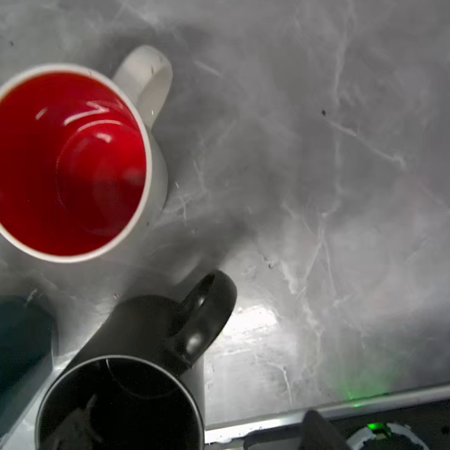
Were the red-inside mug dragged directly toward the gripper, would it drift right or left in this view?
right
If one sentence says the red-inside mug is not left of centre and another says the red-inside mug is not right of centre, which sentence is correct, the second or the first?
the second
